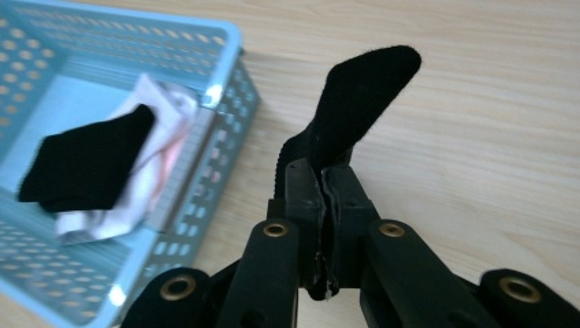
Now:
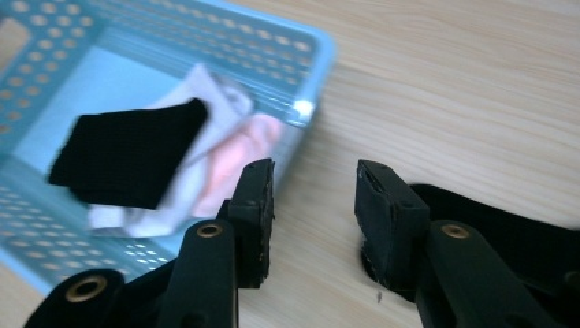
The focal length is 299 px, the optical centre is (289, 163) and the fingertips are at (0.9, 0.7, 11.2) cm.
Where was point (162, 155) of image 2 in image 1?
[113, 159]
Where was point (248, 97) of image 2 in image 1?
[193, 98]
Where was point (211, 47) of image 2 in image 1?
[154, 58]
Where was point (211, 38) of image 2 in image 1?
[151, 50]
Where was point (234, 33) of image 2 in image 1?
[166, 40]
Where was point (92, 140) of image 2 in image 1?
[55, 156]
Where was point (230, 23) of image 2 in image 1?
[159, 31]
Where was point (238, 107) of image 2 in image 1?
[184, 108]
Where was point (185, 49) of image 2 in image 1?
[135, 65]
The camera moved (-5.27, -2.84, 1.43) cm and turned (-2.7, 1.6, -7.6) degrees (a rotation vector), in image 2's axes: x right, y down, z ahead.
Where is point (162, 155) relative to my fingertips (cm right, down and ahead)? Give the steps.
Match in image 1: (113, 159)
Lens distortion: small
Corrected for the turn = (113, 159) rotated by (2.7, -1.6, 7.6) degrees = (104, 120)
Disparity in x = 104 − 162 = -58 px
Pixels from centre = 104 − 289 = -185 px
Depth = (focal length × move right − pixels from centre × move ahead) / disparity = (299 × (-5.27) − (-185) × 1.43) / (-58) = (-1575.73 − (-264.55)) / (-58) = -1311.18 / (-58) = 22.6 cm
Right of the camera = (x − centre x) × depth / focal length = (162 − 289) × 22.6 / 299 = -9.6 cm
Down from the camera = (y − centre y) × depth / focal length = (155 − 163) × 22.6 / 299 = -0.6 cm
Offset = (right, down, depth) − fingertips = (-9.6, -0.6, 22.6) − (0.9, 0.7, 11.2) = (-10.5, -1.3, 11.4) cm
Between the fingers? no
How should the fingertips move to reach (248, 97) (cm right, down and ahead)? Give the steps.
Match in image 1: (193, 98)
Lens distortion: small
Corrected for the turn = (193, 98) rotated by (2.7, -1.6, 7.6) degrees = (193, 69)
Disparity in x = 193 − 248 = -55 px
Pixels from centre = 193 − 289 = -96 px
Depth = (focal length × move right − pixels from centre × move ahead) / disparity = (299 × (-5.27) − (-96) × 1.43) / (-55) = (-1575.73 − (-137.28)) / (-55) = -1438.45 / (-55) = 26.2 cm
Right of the camera = (x − centre x) × depth / focal length = (248 − 289) × 26.2 / 299 = -3.6 cm
Down from the camera = (y − centre y) × depth / focal length = (97 − 163) × 26.2 / 299 = -5.8 cm
Offset = (right, down, depth) − fingertips = (-3.6, -5.8, 26.2) − (0.9, 0.7, 11.2) = (-4.5, -6.5, 15.0) cm
Between the fingers? no
